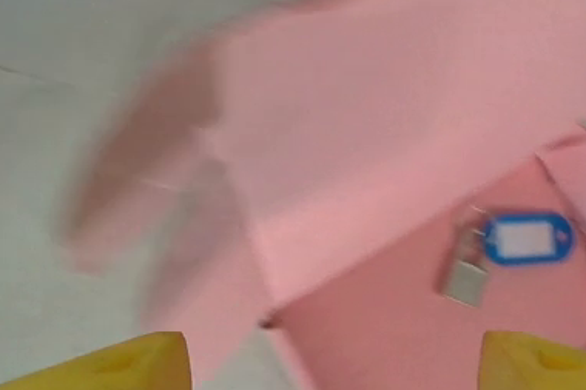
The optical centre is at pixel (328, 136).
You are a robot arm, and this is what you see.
Operator: The small metal padlock's position minus the fingertip position, in camera axes x right, y down, z forward, units of cm: what is it?
Robot: 5.9, 2.8, 17.2
Operator: Relative to the camera, what is the 3D location of the blue key tag? Give three values in cm along the axes x right, y down, z forward.
Robot: 9.1, 4.6, 27.1
